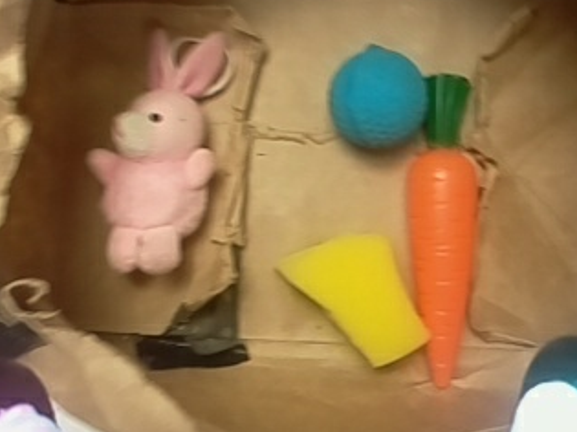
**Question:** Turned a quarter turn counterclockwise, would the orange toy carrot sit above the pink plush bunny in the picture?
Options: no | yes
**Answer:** yes

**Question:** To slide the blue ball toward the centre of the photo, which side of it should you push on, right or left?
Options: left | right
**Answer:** right

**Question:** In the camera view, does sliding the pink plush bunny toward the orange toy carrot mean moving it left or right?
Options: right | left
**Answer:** right

